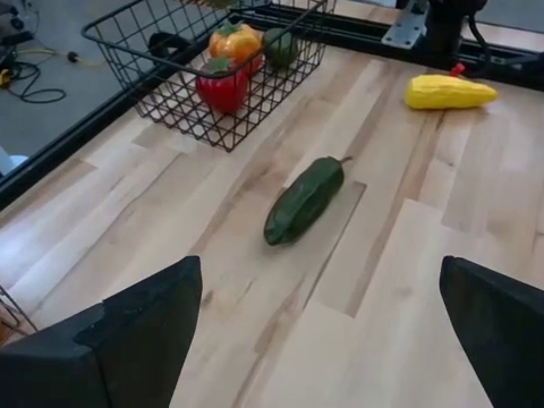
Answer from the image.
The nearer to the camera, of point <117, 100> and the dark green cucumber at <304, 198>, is the dark green cucumber at <304, 198>.
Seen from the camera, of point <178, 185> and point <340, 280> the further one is point <178, 185>.
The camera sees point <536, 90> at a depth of 50.9 cm.
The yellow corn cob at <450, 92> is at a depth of 47.1 cm.
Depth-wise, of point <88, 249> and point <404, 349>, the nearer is point <404, 349>.
